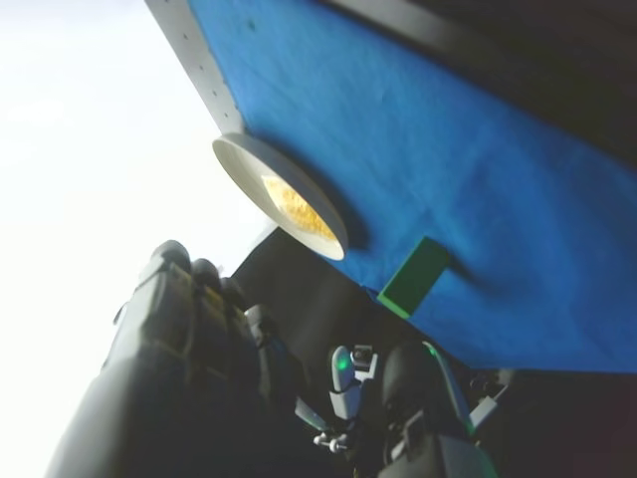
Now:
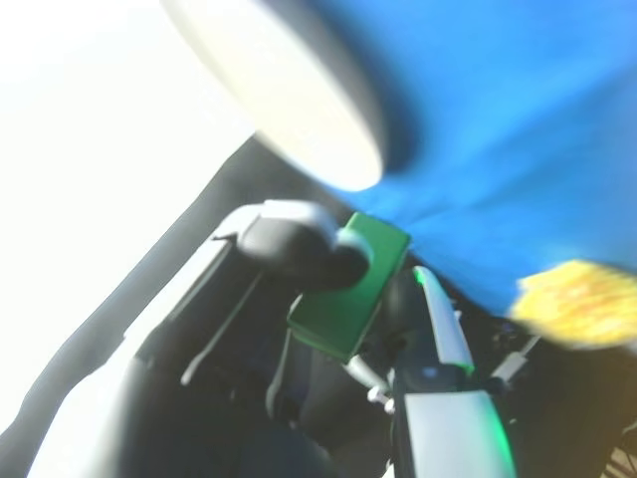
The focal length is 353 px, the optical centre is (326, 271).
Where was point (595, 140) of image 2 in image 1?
[430, 212]
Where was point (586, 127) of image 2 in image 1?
[423, 206]
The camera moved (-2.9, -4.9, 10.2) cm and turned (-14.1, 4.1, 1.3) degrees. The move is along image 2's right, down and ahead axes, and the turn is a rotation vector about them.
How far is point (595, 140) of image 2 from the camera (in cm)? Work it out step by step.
Same point in image 1: (430, 212)
Lens distortion: too large to triangulate
Depth by eye ~ 9.1 cm
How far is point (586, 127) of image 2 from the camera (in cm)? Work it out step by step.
Same point in image 1: (423, 206)
Lens distortion: too large to triangulate
Depth by eye ~ 8.9 cm
